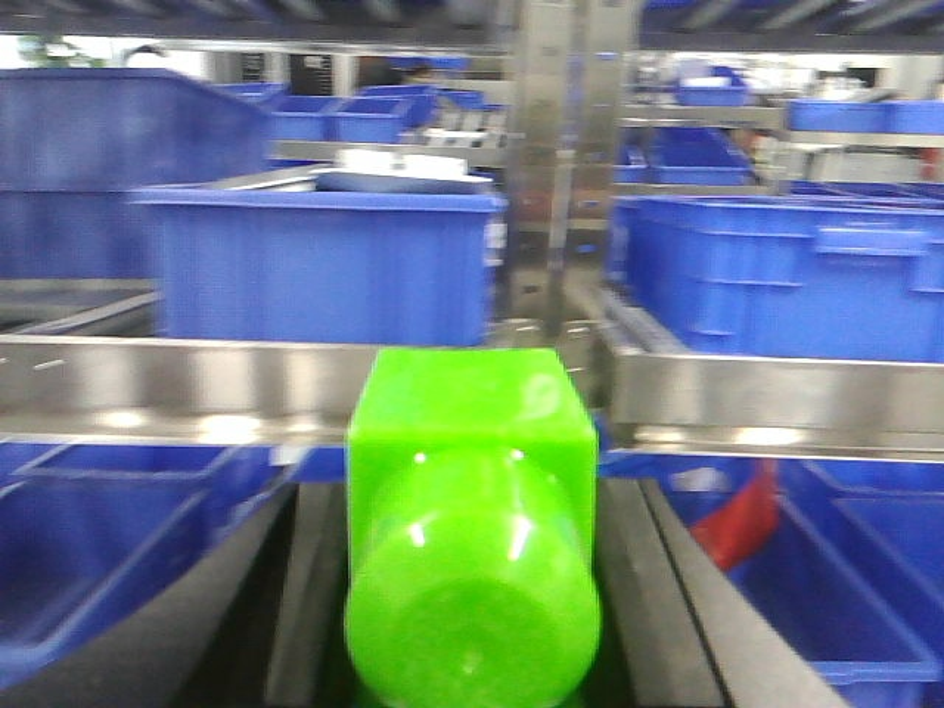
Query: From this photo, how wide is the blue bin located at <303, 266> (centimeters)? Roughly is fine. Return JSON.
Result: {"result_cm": 15}
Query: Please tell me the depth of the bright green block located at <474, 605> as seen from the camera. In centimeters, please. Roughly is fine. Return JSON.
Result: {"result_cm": 8}
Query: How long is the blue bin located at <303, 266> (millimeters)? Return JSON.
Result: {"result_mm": 321}
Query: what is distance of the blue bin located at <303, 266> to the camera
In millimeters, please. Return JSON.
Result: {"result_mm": 706}
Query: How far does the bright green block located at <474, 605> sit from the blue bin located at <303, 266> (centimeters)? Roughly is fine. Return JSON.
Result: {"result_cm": 65}
